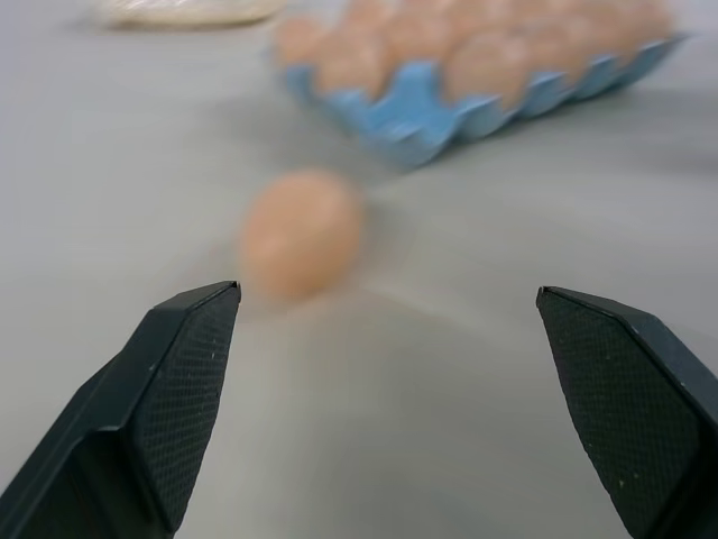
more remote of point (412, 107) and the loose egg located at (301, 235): Point (412, 107)
